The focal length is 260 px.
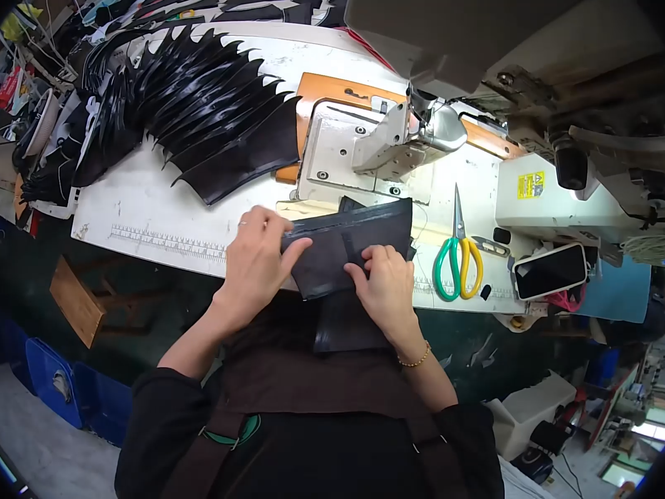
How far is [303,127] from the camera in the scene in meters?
0.360

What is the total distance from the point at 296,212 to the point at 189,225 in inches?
6.54

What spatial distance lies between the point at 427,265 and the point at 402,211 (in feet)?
0.321

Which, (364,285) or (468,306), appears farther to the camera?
(468,306)

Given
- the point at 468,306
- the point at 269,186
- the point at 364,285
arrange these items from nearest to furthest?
the point at 364,285, the point at 269,186, the point at 468,306

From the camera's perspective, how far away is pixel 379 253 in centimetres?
32.5

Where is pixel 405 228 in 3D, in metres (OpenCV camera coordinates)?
(0.109, -0.031, 0.368)

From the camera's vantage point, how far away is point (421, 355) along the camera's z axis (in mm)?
297

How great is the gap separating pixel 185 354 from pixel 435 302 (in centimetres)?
37.6

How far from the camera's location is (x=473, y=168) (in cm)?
39.6

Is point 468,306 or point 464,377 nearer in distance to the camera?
point 468,306

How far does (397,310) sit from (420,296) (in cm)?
11.6

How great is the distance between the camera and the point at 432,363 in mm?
313

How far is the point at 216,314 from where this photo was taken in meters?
0.259

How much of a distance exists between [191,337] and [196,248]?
0.138m

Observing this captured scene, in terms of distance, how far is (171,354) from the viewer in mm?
264

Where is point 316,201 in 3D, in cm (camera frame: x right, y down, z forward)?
(-2.4, -7.0, 37.1)

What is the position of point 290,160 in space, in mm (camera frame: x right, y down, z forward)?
(-61, -129, 353)

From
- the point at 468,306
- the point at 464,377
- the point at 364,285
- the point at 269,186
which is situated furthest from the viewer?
the point at 464,377

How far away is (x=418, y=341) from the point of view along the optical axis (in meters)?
0.301

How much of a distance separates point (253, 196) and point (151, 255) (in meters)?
0.191

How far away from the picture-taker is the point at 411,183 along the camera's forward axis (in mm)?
377

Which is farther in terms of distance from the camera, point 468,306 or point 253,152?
point 468,306
